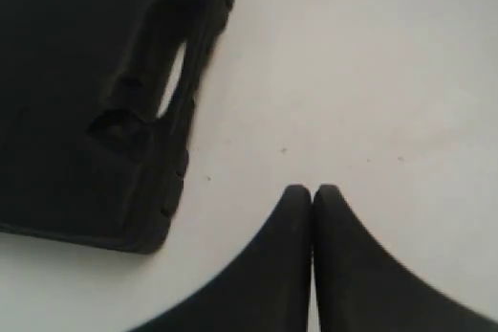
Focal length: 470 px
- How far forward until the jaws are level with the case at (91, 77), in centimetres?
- 23.3 centimetres
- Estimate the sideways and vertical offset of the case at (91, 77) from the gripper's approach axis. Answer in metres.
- left by 0.154 metres, down by 0.021 metres
